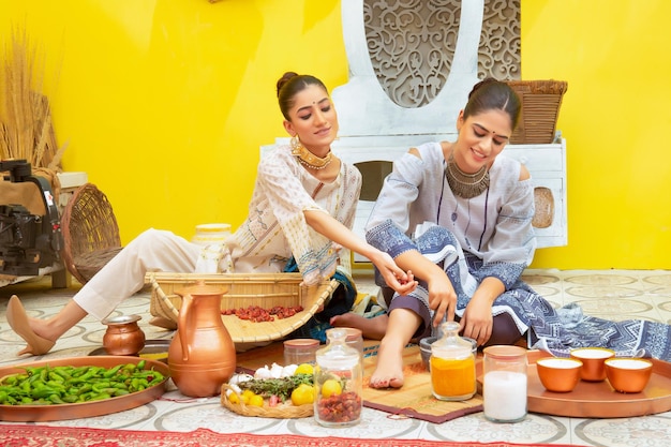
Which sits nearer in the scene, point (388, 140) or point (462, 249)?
point (462, 249)

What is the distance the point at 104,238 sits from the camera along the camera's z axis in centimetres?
434

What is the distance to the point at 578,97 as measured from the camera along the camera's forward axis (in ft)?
14.0

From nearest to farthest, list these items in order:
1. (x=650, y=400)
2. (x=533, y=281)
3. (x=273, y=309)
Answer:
(x=650, y=400) → (x=273, y=309) → (x=533, y=281)

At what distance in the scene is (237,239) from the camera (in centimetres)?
288

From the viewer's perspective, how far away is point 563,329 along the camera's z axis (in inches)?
101

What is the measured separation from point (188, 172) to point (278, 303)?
2.17 metres

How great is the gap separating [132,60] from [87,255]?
1.21m

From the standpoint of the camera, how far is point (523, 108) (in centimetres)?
391

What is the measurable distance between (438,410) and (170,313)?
2.96 feet

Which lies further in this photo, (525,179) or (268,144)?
(268,144)

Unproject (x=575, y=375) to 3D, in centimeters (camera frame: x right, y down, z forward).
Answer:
(57, 36, 204)

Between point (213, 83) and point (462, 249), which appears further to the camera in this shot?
point (213, 83)

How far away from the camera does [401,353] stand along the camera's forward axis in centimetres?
235

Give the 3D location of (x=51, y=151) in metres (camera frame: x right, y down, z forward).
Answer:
(-1.55, -0.39, 4.64)

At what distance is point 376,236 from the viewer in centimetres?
263

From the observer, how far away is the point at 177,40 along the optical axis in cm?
464

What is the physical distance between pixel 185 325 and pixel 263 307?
544 millimetres

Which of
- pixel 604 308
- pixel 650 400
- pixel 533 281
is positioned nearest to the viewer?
pixel 650 400

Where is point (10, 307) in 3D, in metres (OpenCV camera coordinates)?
(-0.99, 0.25, 2.58)

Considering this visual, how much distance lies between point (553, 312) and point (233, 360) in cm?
107

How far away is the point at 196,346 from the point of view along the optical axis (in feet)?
7.24

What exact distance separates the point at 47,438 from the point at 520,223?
155 centimetres
